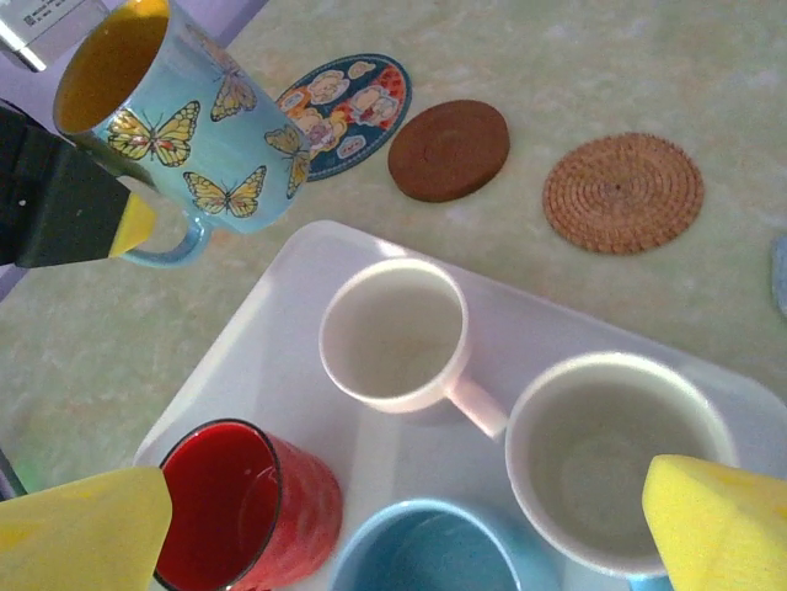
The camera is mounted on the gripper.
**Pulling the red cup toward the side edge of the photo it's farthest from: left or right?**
right

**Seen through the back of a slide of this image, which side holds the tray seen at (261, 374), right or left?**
right

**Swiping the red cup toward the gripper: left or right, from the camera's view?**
right

